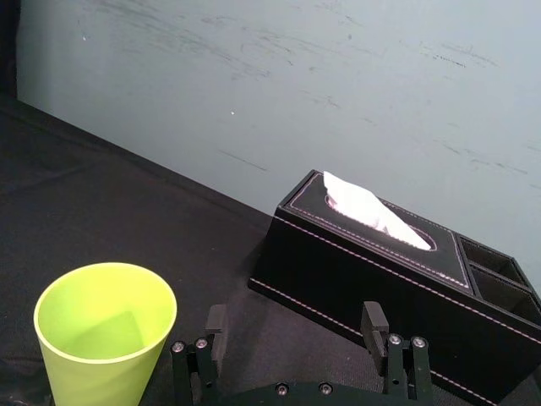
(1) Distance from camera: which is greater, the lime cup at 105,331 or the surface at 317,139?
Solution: surface at 317,139
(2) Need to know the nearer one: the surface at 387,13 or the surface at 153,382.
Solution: surface at 153,382
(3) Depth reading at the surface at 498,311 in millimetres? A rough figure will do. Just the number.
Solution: 247
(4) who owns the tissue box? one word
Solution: unknown
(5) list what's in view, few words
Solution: lime cup, black tissue box, tissue, gripper fingers, dark cloth, grey wall
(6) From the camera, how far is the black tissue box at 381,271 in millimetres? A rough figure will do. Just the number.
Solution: 271
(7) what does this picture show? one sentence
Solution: A gripper is over a dark cloth-covered surface with a lime green cup on the left and a black stitched tissue box on the right, against a scuffed pale wall.
